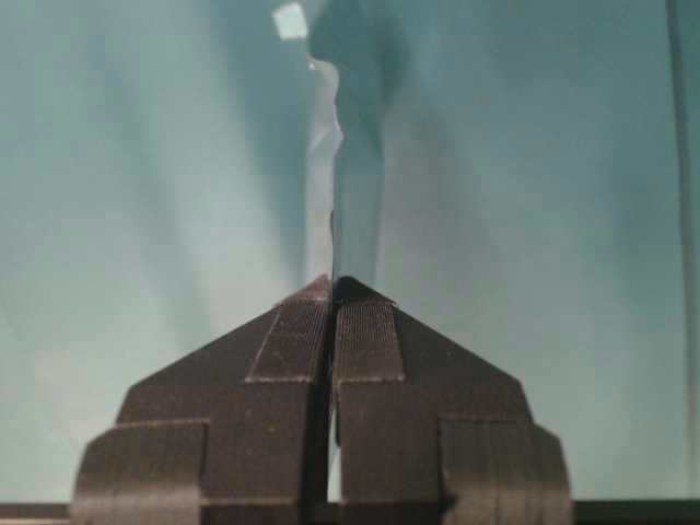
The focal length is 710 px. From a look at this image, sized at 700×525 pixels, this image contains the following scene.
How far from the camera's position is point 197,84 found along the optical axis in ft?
1.01

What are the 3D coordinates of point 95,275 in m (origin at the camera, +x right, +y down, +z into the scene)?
(-0.125, 0.001, 0.357)

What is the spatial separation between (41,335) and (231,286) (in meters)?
0.11

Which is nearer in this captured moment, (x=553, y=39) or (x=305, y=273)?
(x=553, y=39)

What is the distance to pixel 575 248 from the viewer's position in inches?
13.18

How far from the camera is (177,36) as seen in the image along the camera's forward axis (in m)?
0.30

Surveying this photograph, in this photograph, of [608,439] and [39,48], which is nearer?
[39,48]

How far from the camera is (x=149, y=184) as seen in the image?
332 mm

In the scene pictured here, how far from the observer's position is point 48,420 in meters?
0.40

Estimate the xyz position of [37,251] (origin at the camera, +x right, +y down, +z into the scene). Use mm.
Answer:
(-153, -11, 353)

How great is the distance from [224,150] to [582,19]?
0.16m

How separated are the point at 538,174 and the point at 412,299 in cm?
8.5

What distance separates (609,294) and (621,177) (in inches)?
2.37

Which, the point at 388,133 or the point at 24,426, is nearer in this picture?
the point at 388,133

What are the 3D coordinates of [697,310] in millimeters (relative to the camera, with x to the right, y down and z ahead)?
(171, 18, 345)

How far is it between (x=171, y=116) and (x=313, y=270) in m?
0.10

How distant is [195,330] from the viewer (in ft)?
1.21

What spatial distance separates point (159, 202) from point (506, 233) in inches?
6.48

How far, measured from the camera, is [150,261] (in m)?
0.35

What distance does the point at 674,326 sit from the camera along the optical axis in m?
0.35

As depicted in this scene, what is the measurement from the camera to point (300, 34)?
0.972ft
